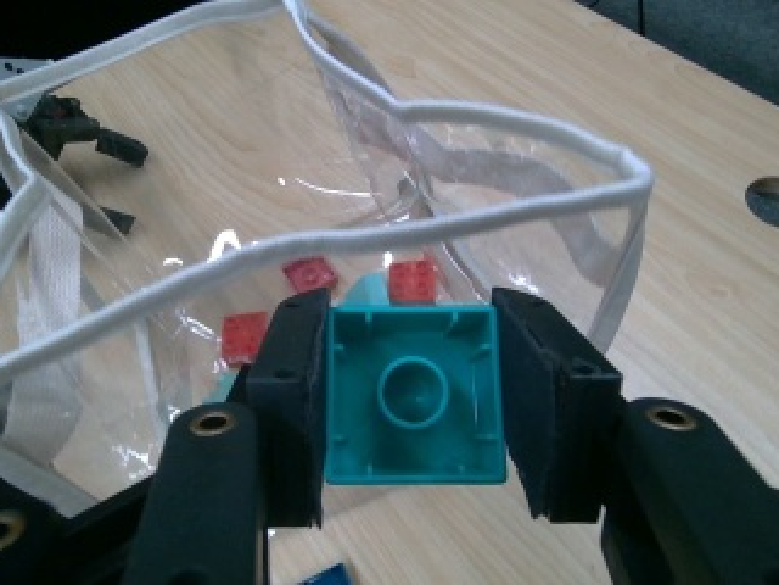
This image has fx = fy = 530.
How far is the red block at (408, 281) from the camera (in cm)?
35.7
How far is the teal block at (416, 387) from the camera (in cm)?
9.0
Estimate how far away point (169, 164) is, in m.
0.469
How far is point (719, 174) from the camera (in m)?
0.403
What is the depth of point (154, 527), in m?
0.051
